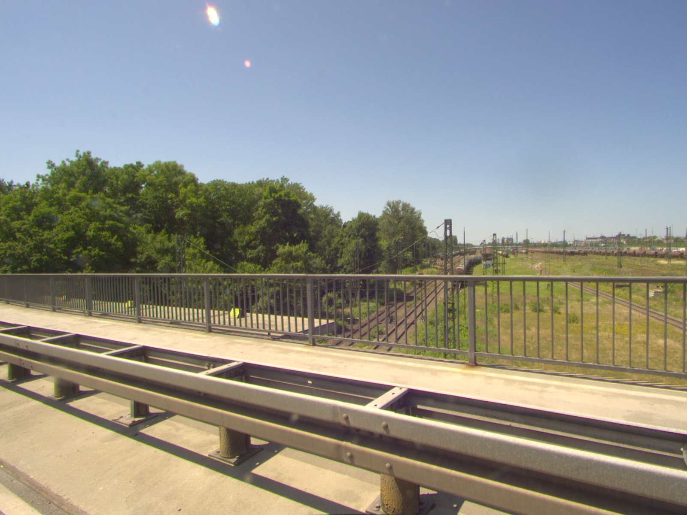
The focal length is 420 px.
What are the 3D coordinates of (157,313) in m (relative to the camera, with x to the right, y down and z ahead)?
(-4.25, 1.25, 9.77)

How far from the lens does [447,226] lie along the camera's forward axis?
23.2 metres

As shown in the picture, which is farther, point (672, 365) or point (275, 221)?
point (275, 221)

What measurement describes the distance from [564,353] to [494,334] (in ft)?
22.6

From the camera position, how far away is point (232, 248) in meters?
68.9

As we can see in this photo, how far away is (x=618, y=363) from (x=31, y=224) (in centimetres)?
5512

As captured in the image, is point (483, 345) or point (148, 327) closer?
point (148, 327)

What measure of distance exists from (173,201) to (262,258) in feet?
50.8

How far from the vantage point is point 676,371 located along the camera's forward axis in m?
30.3

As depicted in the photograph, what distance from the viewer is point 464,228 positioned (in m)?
52.3

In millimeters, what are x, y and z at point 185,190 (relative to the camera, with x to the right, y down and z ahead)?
(-22952, -9363, 62328)

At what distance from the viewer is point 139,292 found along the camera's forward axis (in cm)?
882

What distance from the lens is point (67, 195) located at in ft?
157

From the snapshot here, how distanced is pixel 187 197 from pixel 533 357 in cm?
5068

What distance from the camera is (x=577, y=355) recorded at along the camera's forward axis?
36341 millimetres

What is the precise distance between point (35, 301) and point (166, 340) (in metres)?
8.69

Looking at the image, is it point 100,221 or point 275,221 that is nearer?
point 100,221

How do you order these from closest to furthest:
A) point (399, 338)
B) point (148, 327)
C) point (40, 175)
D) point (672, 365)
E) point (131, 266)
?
point (148, 327) < point (672, 365) < point (399, 338) < point (131, 266) < point (40, 175)

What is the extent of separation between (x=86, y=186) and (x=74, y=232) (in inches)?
863

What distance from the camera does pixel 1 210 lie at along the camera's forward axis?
4355cm

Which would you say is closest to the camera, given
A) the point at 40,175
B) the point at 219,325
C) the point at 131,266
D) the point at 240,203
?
the point at 219,325

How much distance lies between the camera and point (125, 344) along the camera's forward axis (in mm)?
6786

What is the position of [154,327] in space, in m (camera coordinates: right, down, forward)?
(-3.59, 1.29, 8.13)
